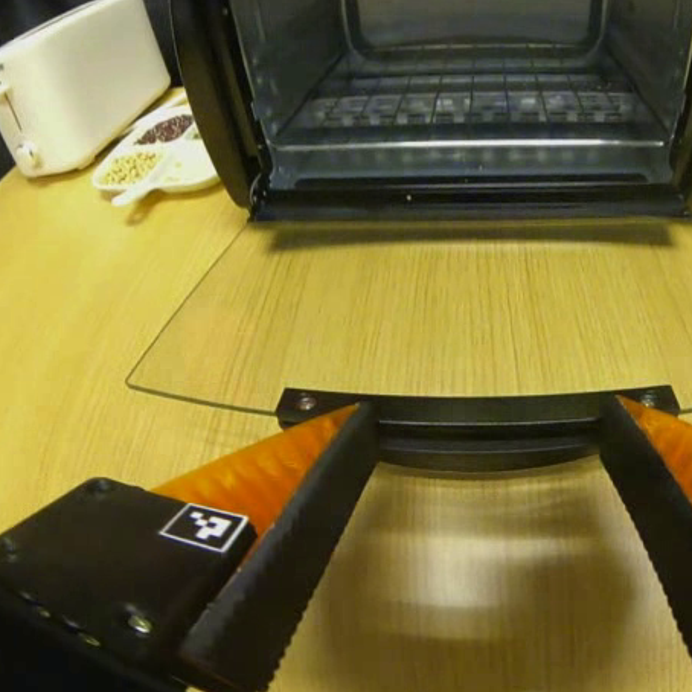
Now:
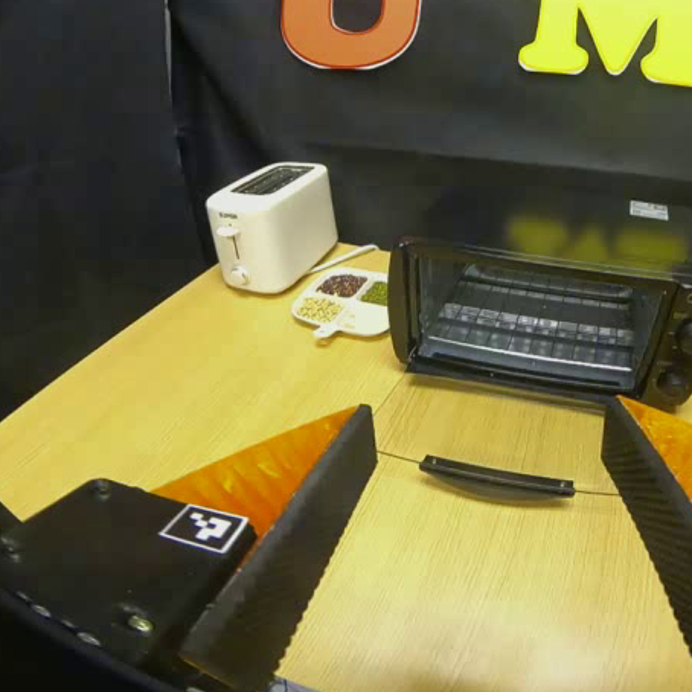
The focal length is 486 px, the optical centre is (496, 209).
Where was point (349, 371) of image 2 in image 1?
[174, 250]
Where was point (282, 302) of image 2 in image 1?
[87, 177]
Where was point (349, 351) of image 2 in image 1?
[174, 219]
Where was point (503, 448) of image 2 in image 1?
[464, 337]
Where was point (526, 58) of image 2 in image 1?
out of view
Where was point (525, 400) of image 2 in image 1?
[481, 237]
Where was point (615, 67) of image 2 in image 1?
out of view
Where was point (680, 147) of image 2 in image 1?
out of view
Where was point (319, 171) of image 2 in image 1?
out of view
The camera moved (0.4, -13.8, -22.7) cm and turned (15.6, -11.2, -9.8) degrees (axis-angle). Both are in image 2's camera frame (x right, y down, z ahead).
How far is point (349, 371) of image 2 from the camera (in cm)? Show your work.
Same point in image 1: (174, 250)
Lens distortion: too large to triangulate
Depth ≈ 51.4 cm
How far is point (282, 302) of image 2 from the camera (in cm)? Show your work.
Same point in image 1: (87, 177)
Lens distortion: too large to triangulate
Depth ≈ 62.9 cm
